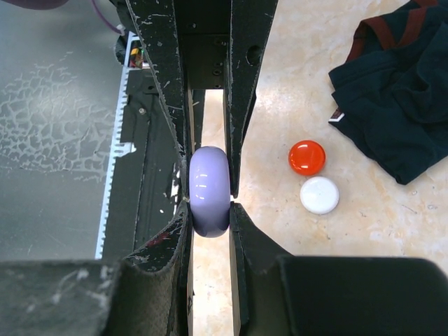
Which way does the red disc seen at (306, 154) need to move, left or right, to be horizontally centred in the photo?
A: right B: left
B
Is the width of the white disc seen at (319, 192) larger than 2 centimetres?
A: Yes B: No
A
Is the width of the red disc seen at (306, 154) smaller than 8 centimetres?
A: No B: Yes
B
